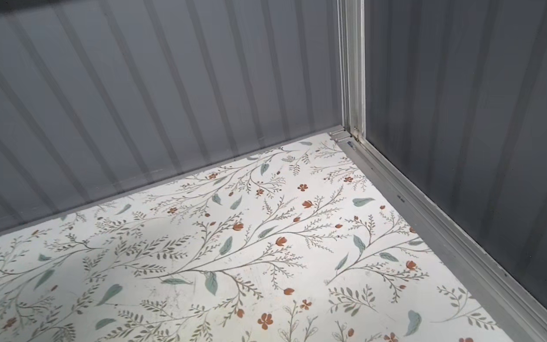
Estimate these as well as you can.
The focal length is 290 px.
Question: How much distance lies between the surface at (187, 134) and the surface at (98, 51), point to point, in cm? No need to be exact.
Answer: 17 cm

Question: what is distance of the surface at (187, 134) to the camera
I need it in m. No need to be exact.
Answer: 0.58 m

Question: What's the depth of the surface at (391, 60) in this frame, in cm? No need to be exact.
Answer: 46 cm

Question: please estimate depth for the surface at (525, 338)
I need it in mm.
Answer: 243 mm

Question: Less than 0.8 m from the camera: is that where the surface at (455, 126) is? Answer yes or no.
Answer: Yes

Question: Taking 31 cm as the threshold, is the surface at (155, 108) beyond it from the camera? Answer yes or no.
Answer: Yes

